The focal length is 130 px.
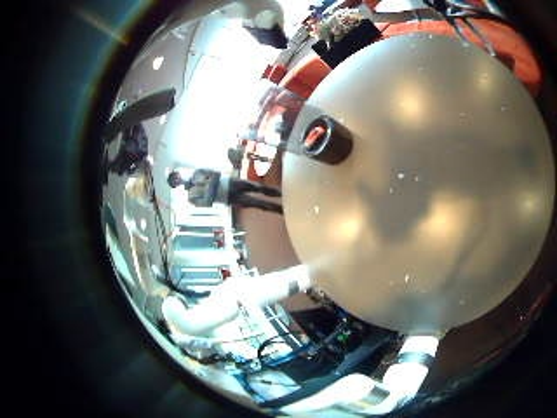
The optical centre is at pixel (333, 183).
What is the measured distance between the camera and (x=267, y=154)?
153.8 centimetres

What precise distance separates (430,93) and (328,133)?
10.19 inches

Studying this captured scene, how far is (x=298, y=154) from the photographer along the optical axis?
0.29 metres

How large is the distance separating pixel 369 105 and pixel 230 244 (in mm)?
5259

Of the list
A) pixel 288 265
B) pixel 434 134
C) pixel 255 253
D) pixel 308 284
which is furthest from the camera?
pixel 255 253

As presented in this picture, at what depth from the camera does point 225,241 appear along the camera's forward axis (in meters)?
3.30

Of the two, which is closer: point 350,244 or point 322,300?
point 350,244

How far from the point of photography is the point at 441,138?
0.663ft

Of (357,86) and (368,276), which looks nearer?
(368,276)

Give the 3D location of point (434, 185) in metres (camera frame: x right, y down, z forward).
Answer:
(0.187, 0.002, 0.208)

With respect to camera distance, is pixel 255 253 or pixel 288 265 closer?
pixel 288 265

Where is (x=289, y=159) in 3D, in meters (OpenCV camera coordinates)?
(-0.198, -0.110, 0.555)

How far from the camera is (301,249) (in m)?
0.43

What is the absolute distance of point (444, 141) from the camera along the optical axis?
0.20m

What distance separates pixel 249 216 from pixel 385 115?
13.238 feet

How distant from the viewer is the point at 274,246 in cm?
210.1

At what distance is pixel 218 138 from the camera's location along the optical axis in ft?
10.80

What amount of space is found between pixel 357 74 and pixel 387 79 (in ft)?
0.42

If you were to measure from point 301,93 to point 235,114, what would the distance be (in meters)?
3.62

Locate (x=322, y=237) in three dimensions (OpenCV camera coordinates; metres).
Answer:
(-0.035, 0.161, 0.375)

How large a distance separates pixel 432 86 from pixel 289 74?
1564mm

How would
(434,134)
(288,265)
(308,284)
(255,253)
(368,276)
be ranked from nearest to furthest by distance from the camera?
(434,134), (368,276), (308,284), (288,265), (255,253)

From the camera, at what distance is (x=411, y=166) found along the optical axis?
24.0 centimetres
